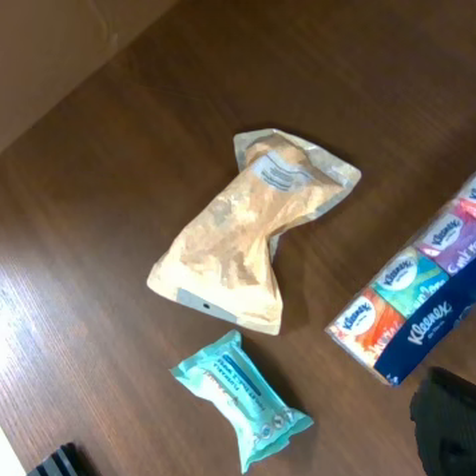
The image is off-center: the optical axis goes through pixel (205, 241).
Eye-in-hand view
<question>Describe the tan pouch's position with the gripper's fingertips as the reference point: three values x, y, z in centimetres, camera axes x right, y down, z forward.</question>
<answer>(0.7, 0.0, 35.3)</answer>
<question>What are the components, in centimetres, of the vector that starts at the fingertips and ends at the teal packet? Use camera axes x right, y down, z forward.</question>
<answer>(1.6, 9.1, 31.3)</answer>
